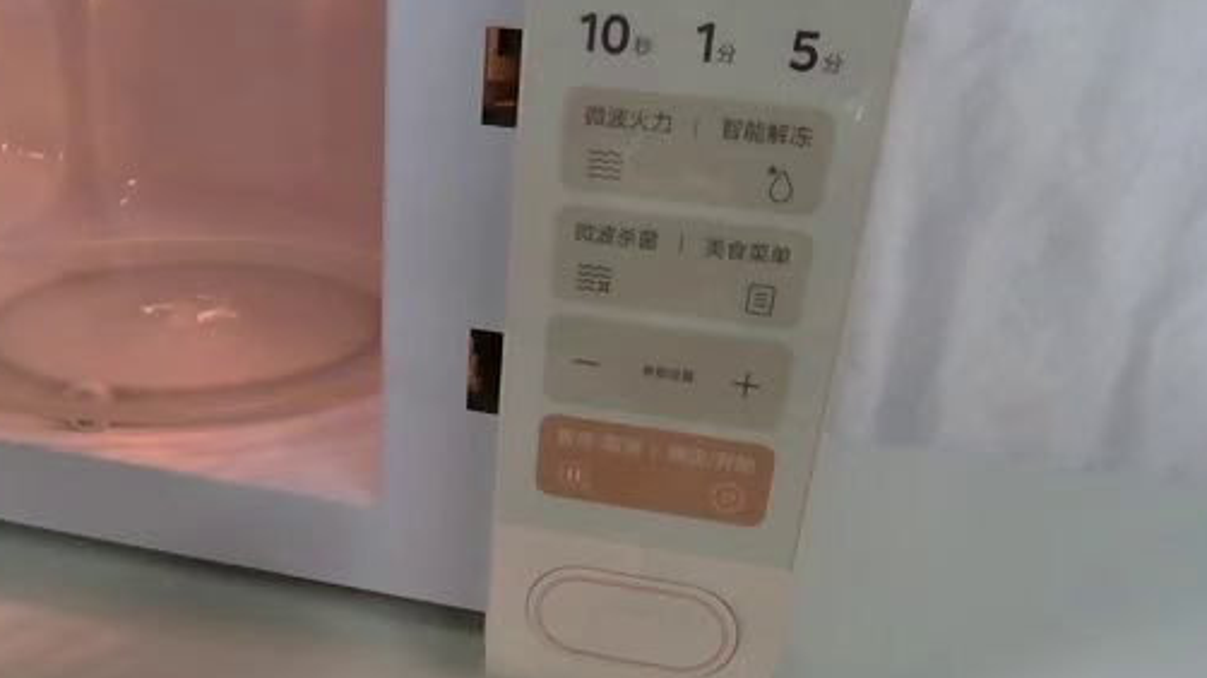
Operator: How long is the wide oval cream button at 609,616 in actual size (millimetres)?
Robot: 57 millimetres
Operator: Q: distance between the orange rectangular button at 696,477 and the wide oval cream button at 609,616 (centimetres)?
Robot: 4.9 centimetres
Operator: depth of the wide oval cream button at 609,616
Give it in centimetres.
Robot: 26.0 centimetres
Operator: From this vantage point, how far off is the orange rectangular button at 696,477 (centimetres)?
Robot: 23.9 centimetres
